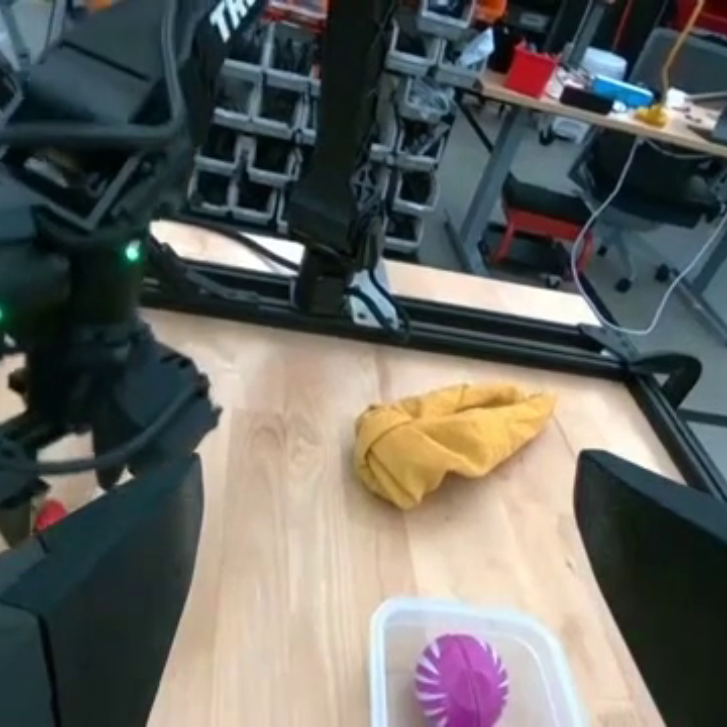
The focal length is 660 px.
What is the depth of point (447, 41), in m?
1.974
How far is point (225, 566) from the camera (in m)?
0.444
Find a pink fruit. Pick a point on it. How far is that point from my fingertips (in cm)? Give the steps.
Where the fingertips would meet: pixel (386, 478), depth ≈ 10.9 cm
Pink fruit: pixel (463, 679), depth ≈ 37.0 cm
Forward = object depth - fingertip depth = 37.0 - 10.9 = 26.1 cm
Right of the fingertips ≈ 6.9 cm
Down from the fingertips ≈ 15.9 cm
Total distance = √(forward² + right² + down²) = √(26.1² + 6.9² + 15.9²) = 31.3 cm
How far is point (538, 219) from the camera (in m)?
2.663
